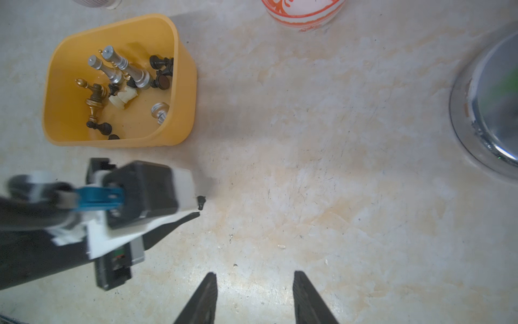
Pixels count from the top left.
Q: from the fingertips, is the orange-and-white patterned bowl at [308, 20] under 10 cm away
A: no
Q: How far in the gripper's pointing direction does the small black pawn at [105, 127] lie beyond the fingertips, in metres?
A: roughly 0.253 m
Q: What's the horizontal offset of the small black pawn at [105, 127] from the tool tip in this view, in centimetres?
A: 26.9 cm left
